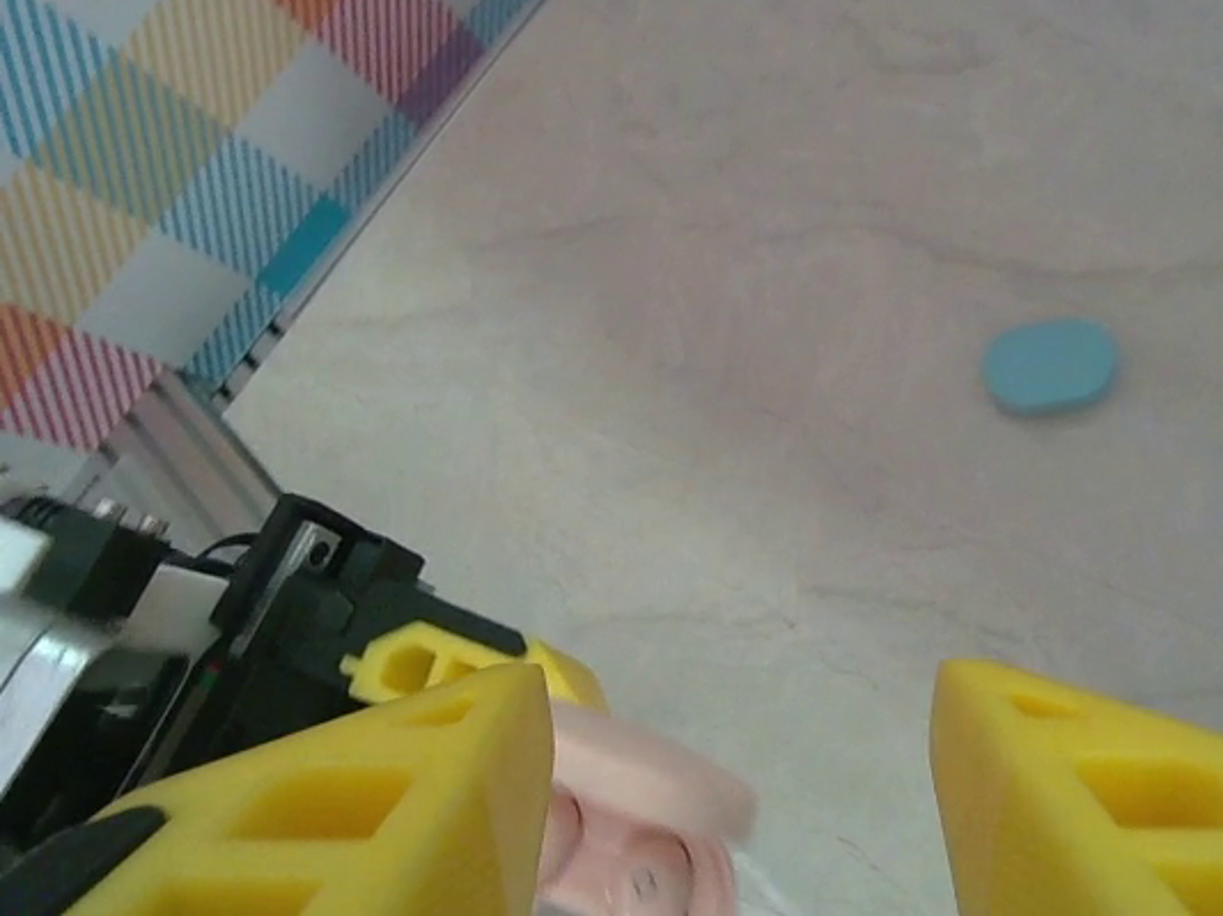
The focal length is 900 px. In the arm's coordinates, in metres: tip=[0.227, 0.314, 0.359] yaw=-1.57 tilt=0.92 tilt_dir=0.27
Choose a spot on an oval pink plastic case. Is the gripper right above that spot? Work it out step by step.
Oval pink plastic case: pixel (625, 788)
Going straight down, the gripper lands at: (996, 747)
Error right in the image ~ -0.039 m
Error up in the image ~ -0.009 m
Image right, in the arm's axes = (cos(yaw), sin(yaw)) = (cos(-1.57), sin(-1.57)) = (0.001, -1.000)
Image up, in the arm's axes = (-sin(yaw), cos(yaw)) = (1.000, 0.001)
Move = error right * image right + error up * image up = -0.039 * (0.001, -1.000) + (-0.009) * (1.000, 0.001) = (-0.009, 0.039) m
New position = tip + move = (0.227, 0.314) + (-0.009, 0.039) = (0.218, 0.353) m
Length of the move = sqrt((-0.009)**2 + 0.039**2) = 0.040 m
Lined up (within 0.02 m)? 0.040 >= 0.02, so no
